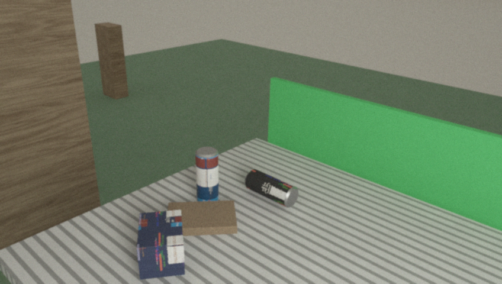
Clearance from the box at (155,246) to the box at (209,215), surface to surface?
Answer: 0.007 meters.
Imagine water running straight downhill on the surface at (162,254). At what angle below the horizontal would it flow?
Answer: 90 degrees.
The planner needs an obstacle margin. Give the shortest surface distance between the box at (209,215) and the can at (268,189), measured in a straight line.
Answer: 0.070 meters.
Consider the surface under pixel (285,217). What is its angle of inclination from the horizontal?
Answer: 0 degrees.
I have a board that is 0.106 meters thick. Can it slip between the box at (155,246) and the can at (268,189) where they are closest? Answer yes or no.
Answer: Yes.
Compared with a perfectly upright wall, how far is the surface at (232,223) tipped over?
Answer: 89 degrees.
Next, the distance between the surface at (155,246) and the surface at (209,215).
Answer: 0.199 meters.
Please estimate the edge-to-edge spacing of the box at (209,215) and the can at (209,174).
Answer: 0.007 meters.
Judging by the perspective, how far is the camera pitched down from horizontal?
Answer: 24 degrees.
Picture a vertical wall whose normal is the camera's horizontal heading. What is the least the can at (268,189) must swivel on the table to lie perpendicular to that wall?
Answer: 49 degrees.
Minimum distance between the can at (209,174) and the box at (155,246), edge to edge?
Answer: 0.129 meters.
